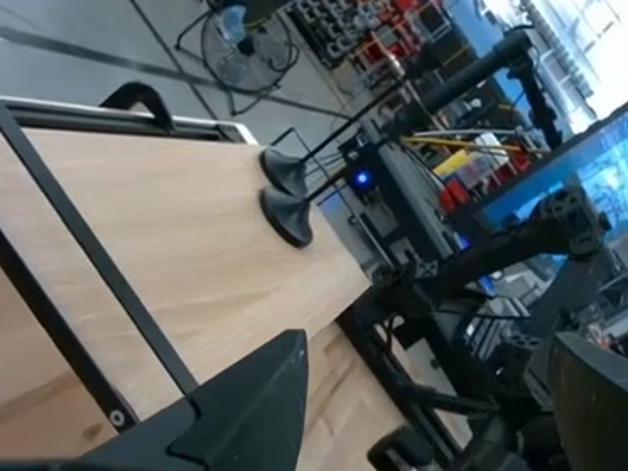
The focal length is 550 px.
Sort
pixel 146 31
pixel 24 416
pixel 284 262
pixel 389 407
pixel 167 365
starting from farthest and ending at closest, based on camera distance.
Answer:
pixel 146 31
pixel 389 407
pixel 284 262
pixel 24 416
pixel 167 365

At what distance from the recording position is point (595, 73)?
12.578ft

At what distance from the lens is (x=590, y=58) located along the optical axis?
3847mm

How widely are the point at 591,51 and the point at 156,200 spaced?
14.019 feet

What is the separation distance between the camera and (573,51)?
3.898 m

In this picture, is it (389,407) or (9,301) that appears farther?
(389,407)

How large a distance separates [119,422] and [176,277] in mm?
116

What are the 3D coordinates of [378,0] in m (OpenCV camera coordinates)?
(0.436, -1.541, 3.627)

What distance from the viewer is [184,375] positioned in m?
0.246

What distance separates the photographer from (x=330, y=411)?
61.1 centimetres

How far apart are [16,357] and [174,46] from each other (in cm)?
272.0

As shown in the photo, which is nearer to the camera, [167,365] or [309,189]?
[167,365]

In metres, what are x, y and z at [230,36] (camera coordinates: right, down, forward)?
(-0.438, -1.070, 3.065)

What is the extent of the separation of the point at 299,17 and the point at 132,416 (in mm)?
3795

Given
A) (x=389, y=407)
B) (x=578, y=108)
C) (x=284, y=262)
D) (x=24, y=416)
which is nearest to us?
(x=24, y=416)

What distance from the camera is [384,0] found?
3.623 meters

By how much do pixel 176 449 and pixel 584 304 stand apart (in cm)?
55.7

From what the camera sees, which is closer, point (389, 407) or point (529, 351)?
point (529, 351)

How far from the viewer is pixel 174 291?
13.42 inches

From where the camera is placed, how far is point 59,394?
362mm

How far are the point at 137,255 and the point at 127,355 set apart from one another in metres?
0.082

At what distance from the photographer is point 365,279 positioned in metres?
0.600

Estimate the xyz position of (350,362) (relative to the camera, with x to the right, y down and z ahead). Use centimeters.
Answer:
(4.9, 16.7, 71.4)
